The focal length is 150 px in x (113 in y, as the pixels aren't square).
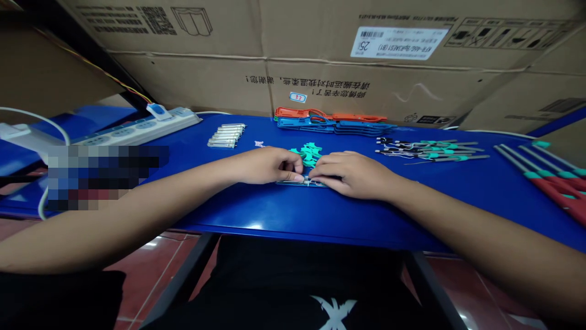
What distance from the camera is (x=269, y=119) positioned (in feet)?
1.416

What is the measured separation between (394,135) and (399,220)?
0.294m

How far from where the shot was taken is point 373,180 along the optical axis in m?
0.193

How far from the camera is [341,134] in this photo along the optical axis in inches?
15.11

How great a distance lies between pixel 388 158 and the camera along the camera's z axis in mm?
326

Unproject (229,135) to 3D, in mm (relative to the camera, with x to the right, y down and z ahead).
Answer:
(-166, -93, 356)

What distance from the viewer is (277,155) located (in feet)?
0.728

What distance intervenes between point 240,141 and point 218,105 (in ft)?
0.622

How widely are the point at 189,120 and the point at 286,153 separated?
0.326 meters

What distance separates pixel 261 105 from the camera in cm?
40.9

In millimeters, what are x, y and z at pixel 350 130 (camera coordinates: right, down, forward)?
(137, -120, 381)

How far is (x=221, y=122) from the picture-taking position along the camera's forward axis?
1.349 feet

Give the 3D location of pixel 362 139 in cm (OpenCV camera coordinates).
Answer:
(16.4, -8.5, 37.3)

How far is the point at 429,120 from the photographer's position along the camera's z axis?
1.347 feet

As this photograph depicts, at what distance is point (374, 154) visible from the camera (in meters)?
0.332
